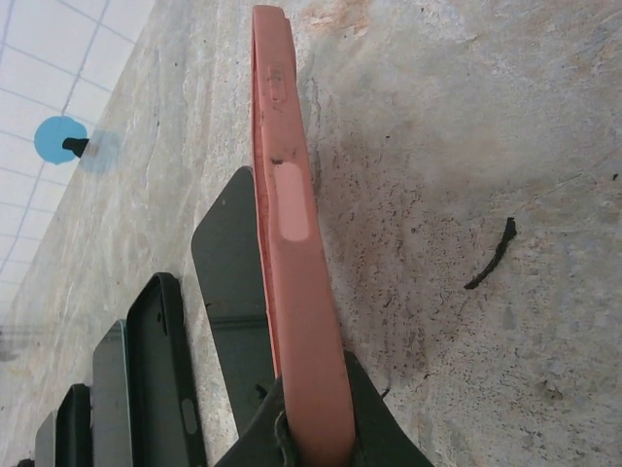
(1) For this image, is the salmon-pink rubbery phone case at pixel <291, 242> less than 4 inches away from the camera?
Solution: yep
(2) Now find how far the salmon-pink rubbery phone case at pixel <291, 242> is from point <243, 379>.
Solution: 5.0 inches
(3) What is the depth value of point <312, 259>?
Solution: 2.8 inches
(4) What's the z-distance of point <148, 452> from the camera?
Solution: 9.4 inches
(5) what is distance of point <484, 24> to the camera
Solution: 5.2 inches
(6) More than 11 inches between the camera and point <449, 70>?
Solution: nope
